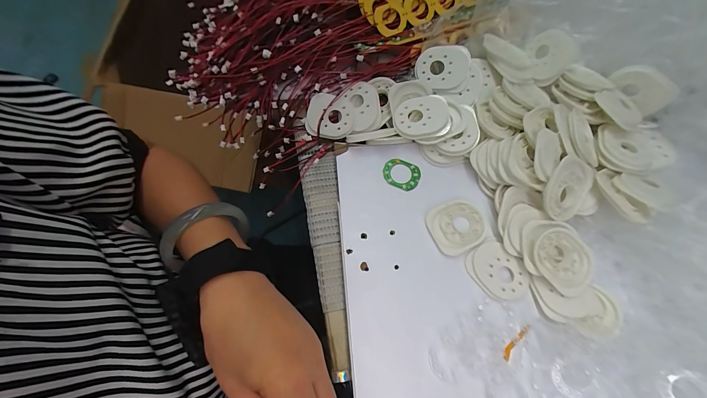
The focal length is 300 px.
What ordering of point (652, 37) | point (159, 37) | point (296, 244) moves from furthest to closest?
point (159, 37)
point (296, 244)
point (652, 37)

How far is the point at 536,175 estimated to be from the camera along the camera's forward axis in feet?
0.94

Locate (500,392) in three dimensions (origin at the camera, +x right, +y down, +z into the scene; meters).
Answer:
(0.123, 0.162, 0.254)

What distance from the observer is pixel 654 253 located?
0.922 feet

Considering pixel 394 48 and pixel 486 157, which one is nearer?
pixel 486 157

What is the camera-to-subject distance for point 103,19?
0.76 metres

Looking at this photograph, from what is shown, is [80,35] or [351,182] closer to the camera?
[351,182]

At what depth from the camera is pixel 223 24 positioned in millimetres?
381

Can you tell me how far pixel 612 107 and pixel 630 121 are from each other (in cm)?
2.0

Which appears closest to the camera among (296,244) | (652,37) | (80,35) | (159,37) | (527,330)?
(527,330)

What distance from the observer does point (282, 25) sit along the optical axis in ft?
1.13

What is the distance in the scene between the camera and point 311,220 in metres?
0.33

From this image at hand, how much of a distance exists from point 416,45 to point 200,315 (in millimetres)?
337

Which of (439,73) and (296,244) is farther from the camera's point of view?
(296,244)

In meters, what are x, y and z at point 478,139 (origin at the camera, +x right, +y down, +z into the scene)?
(0.127, -0.061, 0.311)

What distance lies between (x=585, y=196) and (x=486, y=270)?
0.383ft

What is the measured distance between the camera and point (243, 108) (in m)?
0.36

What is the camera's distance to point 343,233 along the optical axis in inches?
11.75

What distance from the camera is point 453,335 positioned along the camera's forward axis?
0.27m

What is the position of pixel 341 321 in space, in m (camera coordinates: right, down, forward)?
(-0.012, 0.118, 0.294)

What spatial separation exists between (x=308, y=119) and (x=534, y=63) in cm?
25.9

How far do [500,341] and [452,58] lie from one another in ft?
0.93

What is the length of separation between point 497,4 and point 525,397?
0.41 m
